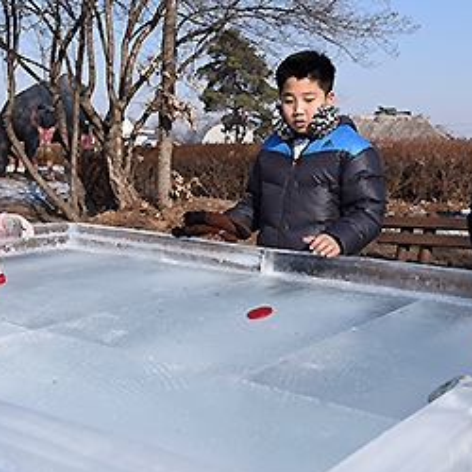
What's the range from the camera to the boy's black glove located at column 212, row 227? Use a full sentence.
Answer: The estimated depth of the boy's black glove located at column 212, row 227 from the camera is 2.79 meters.
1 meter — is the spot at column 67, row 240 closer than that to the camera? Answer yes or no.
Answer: no
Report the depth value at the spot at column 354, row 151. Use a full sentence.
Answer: The estimated depth of the spot at column 354, row 151 from the camera is 2.76 meters.
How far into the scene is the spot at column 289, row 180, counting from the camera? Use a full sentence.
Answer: The estimated depth of the spot at column 289, row 180 from the camera is 2.82 meters.
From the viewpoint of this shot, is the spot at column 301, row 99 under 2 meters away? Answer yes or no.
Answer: no
